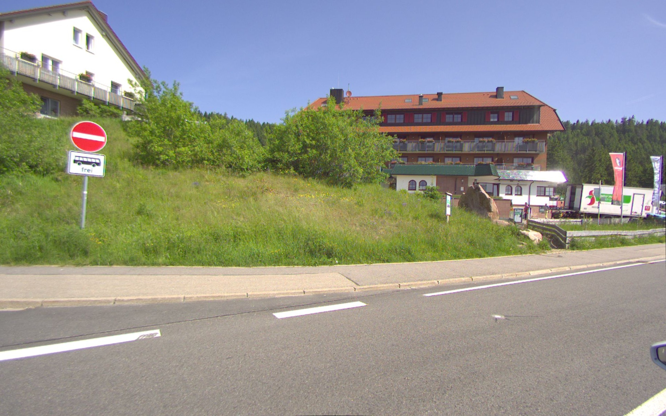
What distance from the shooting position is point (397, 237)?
11.6 m

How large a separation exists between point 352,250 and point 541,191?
43.9 metres

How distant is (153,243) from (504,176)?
44.3 meters

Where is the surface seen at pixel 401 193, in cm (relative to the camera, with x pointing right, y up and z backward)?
(358, 88, -1841)

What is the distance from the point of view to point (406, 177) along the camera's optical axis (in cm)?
4232

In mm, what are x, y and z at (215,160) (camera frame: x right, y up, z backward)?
(-6025, 2420, -17107)

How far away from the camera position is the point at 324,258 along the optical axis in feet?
28.3

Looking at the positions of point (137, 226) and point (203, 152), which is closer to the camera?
point (137, 226)

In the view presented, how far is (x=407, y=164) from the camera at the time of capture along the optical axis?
42.0 m

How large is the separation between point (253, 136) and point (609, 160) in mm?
27201

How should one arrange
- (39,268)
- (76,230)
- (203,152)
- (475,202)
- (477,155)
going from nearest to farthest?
(39,268), (76,230), (203,152), (475,202), (477,155)

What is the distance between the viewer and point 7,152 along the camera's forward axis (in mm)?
12219

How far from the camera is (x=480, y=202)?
63.9ft

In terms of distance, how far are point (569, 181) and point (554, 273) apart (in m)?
31.7

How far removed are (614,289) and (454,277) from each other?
119 inches

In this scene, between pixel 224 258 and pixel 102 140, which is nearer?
pixel 224 258

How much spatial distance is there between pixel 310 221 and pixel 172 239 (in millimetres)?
4071

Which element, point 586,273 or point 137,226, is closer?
point 586,273

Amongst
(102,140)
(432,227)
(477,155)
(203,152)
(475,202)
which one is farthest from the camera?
(477,155)

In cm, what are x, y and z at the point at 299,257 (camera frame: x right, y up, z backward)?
(-90, -113, -861)

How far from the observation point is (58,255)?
7762 millimetres

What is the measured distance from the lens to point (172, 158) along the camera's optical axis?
53.3 ft

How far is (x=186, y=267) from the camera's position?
24.1ft
